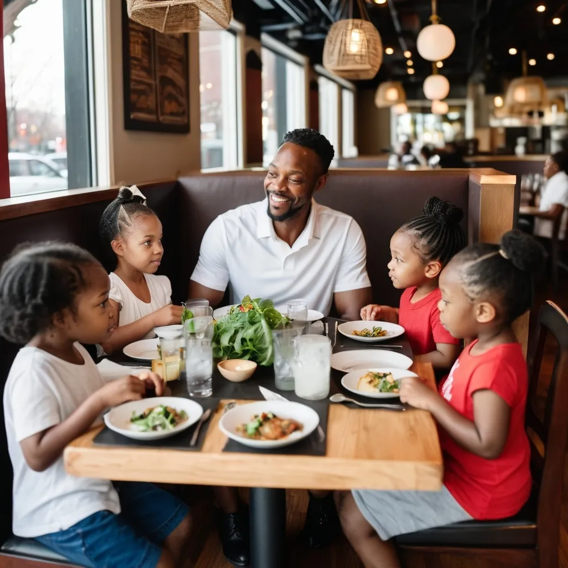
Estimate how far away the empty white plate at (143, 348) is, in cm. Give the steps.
Edges: (122, 351), (157, 348)
True size parallel to the image plane ≈ 10.1 cm
Size in the image = √((157 - 122)² + (351 - 348)²) = 35 px
Focal length ≈ 640 px
Depth = focal length · true size / size in the image = 640 · 10.1 / 35 = 184.7 cm
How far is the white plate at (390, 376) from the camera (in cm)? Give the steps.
Edges: (342, 377), (416, 377)
True size parallel to the image plane ≈ 17.8 cm
Size in the image = 416 - 342 = 74 px
Depth = focal length · true size / size in the image = 640 · 17.8 / 74 = 153.9 cm
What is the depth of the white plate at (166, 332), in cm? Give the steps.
Edges: (155, 333), (182, 329)
True size parallel to the image plane ≈ 8.3 cm
Size in the image = √((182 - 155)² + (333 - 329)²) = 27 px
Depth = focal length · true size / size in the image = 640 · 8.3 / 27 = 196.7 cm
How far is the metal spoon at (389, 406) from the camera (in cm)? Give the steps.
Edges: (329, 397), (404, 409)
True size parallel to the image plane ≈ 16.5 cm
Size in the image = √((404 - 329)² + (409 - 397)²) = 76 px
Depth = focal length · true size / size in the image = 640 · 16.5 / 76 = 138.9 cm
